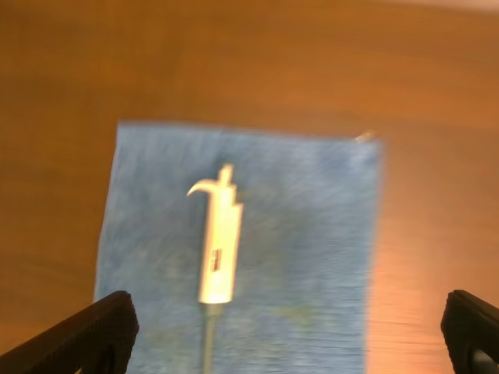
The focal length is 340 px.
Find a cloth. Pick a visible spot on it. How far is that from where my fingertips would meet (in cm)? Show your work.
Where the fingertips would meet: pixel (281, 313), depth ~ 9.6 cm
Cloth: pixel (305, 178), depth ~ 37.7 cm
Forward = object depth - fingertip depth = 37.7 - 9.6 = 28.1 cm
Right of the fingertips ~ 2.7 cm
Down from the fingertips ~ -4.7 cm
Total distance = sqrt(forward**2 + right**2 + down**2) = sqrt(28.1**2 + 2.7**2 + (-4.7)**2) = 28.6 cm
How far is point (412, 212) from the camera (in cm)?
38.2
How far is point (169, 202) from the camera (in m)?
0.369
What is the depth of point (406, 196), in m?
0.383
